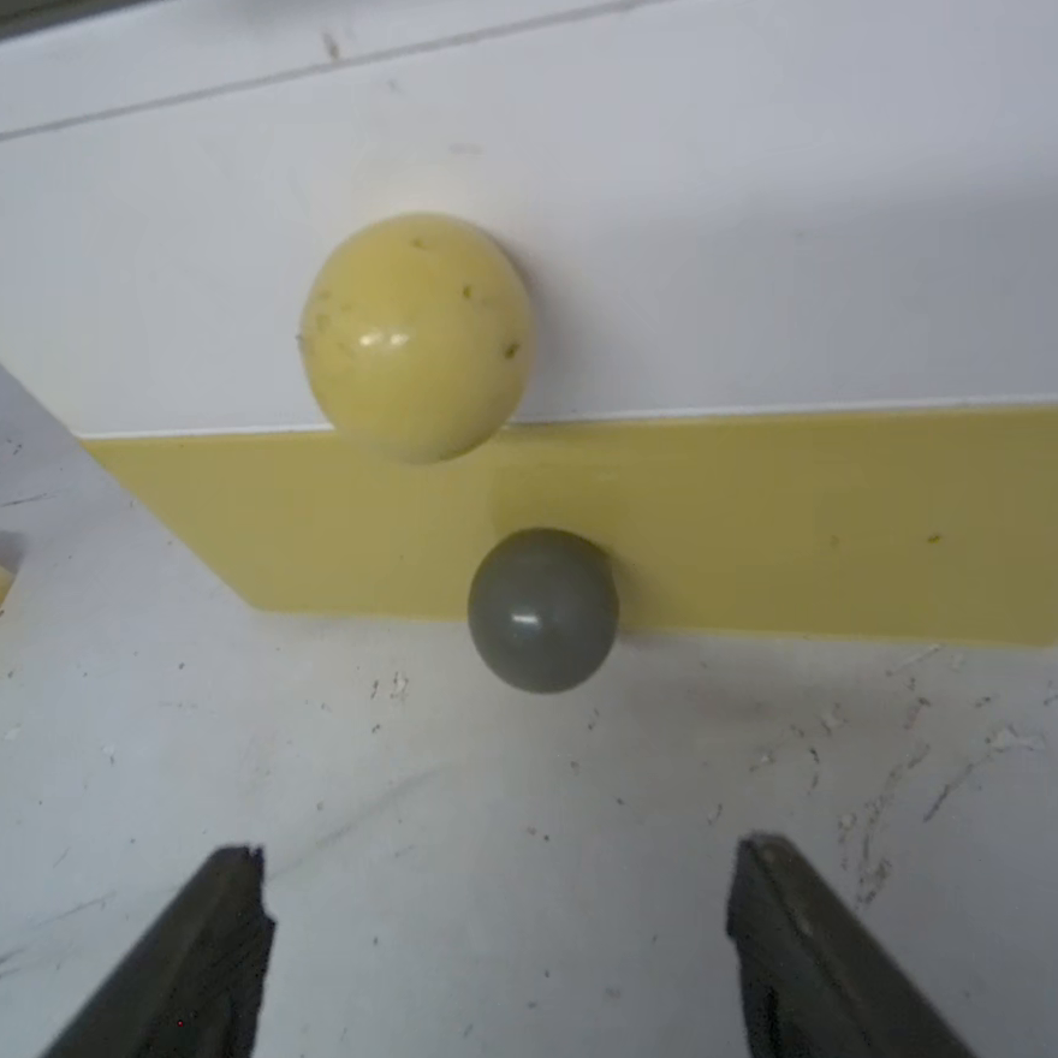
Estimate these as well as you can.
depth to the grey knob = 14.3 cm
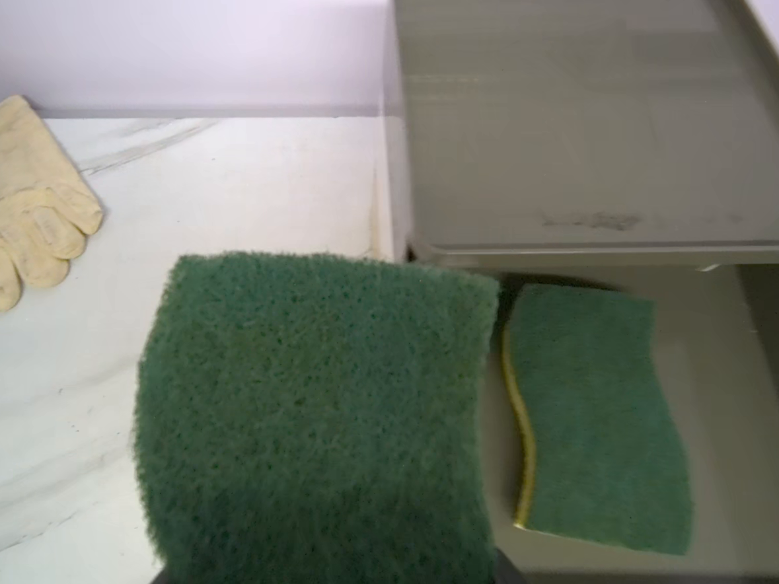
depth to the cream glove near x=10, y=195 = 46.4 cm
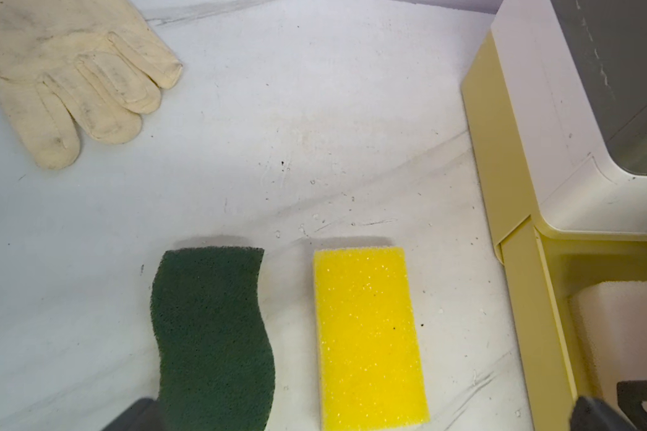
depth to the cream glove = 36.5 cm
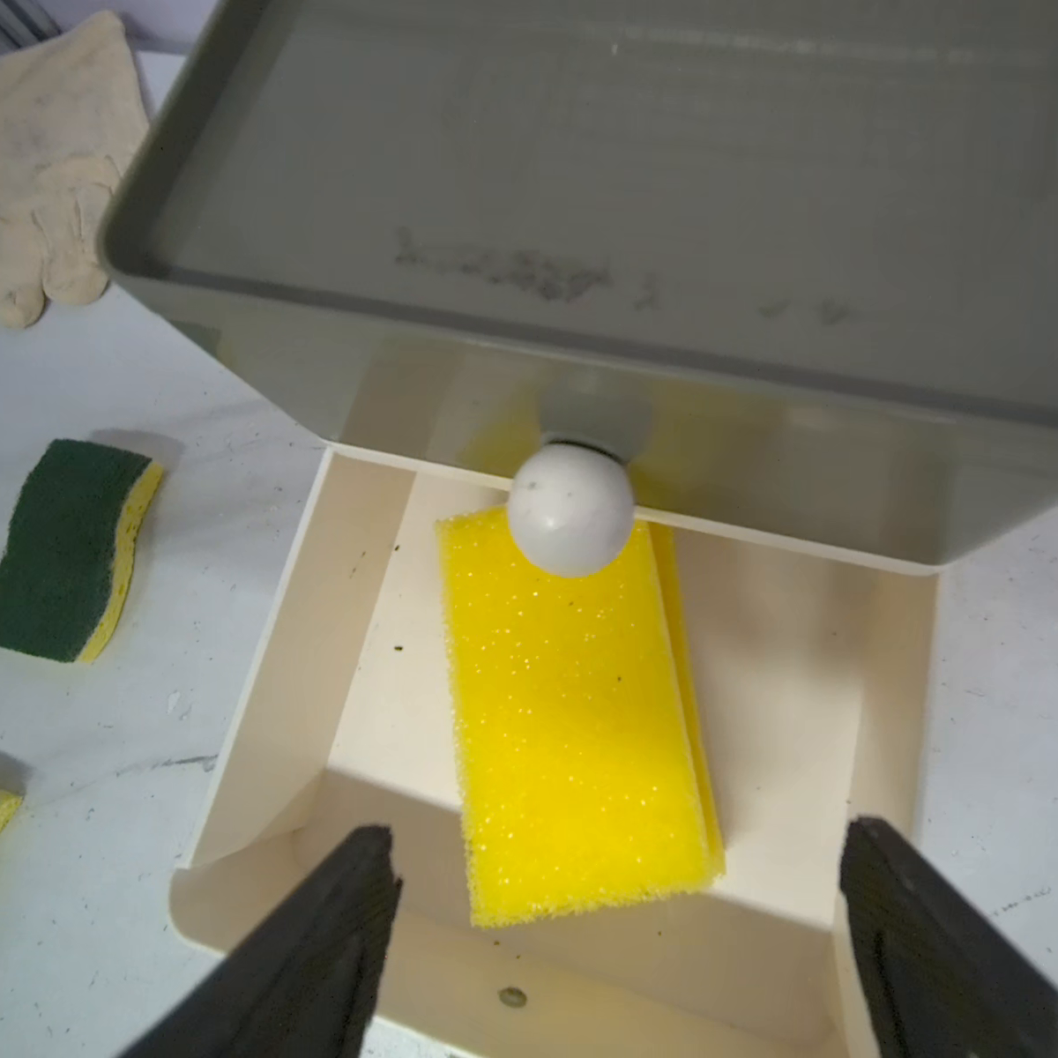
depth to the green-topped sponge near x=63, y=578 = 32.0 cm
